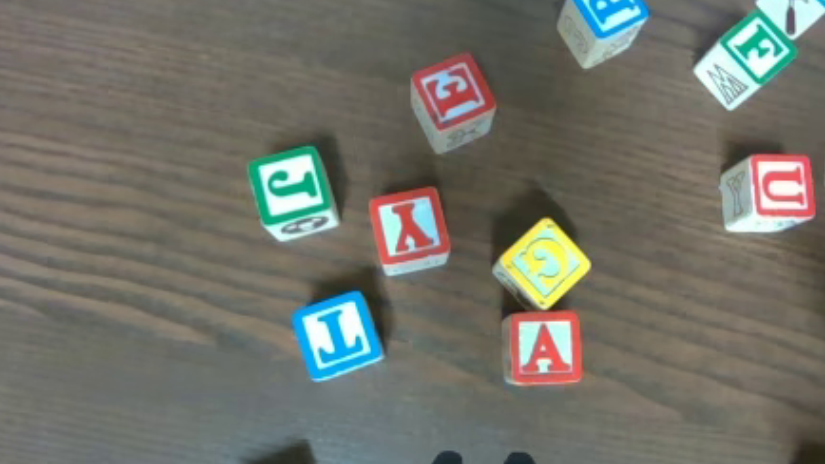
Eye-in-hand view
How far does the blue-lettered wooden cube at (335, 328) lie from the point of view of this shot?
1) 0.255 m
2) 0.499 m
1

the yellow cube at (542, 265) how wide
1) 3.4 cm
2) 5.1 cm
1

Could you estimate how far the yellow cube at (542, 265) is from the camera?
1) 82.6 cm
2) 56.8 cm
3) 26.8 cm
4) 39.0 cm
3

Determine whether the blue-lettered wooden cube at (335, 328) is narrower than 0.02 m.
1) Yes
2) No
2

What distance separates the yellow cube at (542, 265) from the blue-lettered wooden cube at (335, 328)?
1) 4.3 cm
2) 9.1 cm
2

